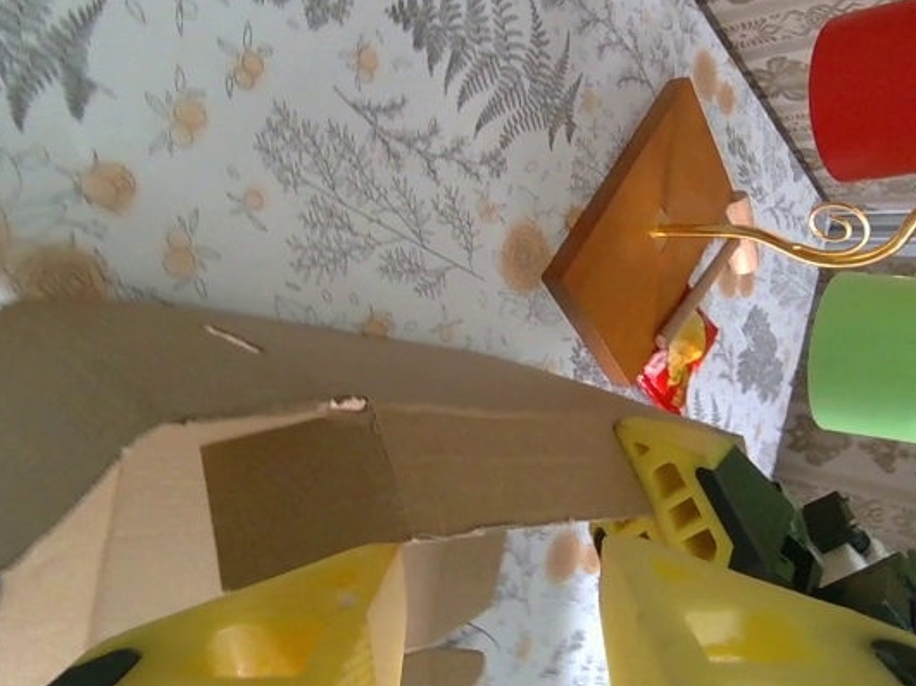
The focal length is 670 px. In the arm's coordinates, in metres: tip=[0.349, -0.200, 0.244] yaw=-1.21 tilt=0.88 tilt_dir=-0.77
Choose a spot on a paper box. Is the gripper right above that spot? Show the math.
Paper box: at (147, 459)
Where the gripper would land: (228, 455)
Gap right in the picture ≈ 0.030 m, ignoring height (the point only appears left of the landing spot because of the viewpoint)
Gap up in the picture ≈ -0.038 m
Picture right, in the arm's axes = (cos(yaw), sin(yaw)) = (cos(-1.21), sin(-1.21)) = (0.353, -0.936)
Picture up, in the arm's axes = (-sin(yaw), cos(yaw)) = (0.936, 0.353)
Move = gap right × picture right + gap up × picture up = 0.030 × (0.353, -0.936) + (-0.038) × (0.936, 0.353) = (-0.025, -0.041) m
Goal = tip + move = (0.349, -0.200) + (-0.025, -0.041) = (0.324, -0.241) m
Length of the move = √((-0.025)² + (-0.041)²) = 0.048 m
Lined up (within 0.02 m)? 0.048 ≥ 0.02, so no
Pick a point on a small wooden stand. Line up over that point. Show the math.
Small wooden stand: at (618, 281)
Where the gripper would land: (228, 455)
Gap right in the picture ≈ 0.338 m
Gap up in the picture ≈ 0.019 m
Picture right, in the arm's axes = (cos(yaw), sin(yaw)) = (cos(-1.21), sin(-1.21)) = (0.353, -0.936)
Picture up, in the arm's axes = (-sin(yaw), cos(yaw)) = (0.936, 0.353)
Move = gap right × picture right + gap up × picture up = 0.338 × (0.353, -0.936) + 0.019 × (0.936, 0.353) = (0.137, -0.310) m
Goal = tip + move = (0.349, -0.200) + (0.137, -0.310) = (0.486, -0.510) m
Length of the move = √(0.137² + (-0.310)²) = 0.339 m
Lined up before the move (within 0.02 m)? 0.339 ≥ 0.02, so no
